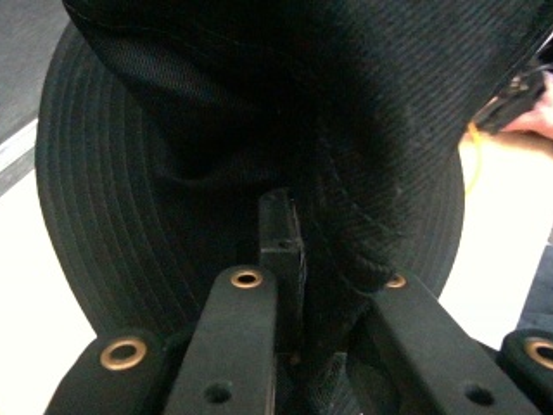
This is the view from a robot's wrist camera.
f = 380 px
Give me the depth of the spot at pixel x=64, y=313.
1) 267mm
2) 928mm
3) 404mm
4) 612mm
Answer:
3) 404mm
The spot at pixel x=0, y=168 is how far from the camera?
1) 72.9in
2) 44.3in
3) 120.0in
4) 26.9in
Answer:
2) 44.3in
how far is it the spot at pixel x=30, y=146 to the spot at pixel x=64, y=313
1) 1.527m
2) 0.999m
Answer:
2) 0.999m
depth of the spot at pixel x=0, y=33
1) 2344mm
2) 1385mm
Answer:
2) 1385mm
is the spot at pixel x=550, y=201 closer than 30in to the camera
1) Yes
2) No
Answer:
1) Yes
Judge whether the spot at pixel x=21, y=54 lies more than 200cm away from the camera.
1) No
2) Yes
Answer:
1) No
